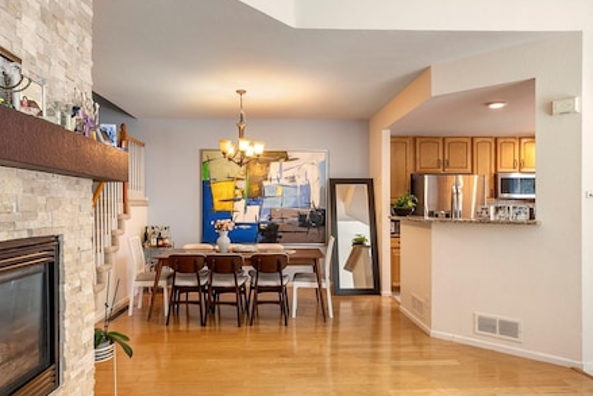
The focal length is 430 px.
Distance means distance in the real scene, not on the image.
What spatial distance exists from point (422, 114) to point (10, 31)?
4190mm

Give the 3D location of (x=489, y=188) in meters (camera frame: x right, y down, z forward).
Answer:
(3.04, -0.14, 6.81)

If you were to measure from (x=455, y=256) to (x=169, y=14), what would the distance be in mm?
3175

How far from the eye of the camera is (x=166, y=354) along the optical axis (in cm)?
358

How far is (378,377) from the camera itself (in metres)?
3.13

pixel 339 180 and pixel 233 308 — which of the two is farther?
pixel 339 180

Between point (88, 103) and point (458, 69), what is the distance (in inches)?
124

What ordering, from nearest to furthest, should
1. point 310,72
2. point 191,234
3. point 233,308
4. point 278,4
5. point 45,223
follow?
point 45,223, point 278,4, point 310,72, point 233,308, point 191,234

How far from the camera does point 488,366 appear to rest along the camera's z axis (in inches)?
132

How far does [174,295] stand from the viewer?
191 inches

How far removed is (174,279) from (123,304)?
3.49 ft

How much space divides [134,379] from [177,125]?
420 centimetres

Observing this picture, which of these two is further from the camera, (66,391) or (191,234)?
(191,234)

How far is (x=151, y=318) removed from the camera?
186 inches

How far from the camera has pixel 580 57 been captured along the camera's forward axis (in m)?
3.38

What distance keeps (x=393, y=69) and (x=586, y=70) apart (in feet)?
5.14

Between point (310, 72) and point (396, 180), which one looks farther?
point (396, 180)

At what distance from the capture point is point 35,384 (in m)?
1.89

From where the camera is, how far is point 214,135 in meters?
6.45

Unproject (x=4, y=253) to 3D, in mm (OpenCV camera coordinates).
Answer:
(-1175, 223, 1679)

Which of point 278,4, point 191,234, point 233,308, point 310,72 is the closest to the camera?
point 278,4

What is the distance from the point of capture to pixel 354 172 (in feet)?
21.5

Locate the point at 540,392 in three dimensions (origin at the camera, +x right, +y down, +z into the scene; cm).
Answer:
(166, 132, 291)
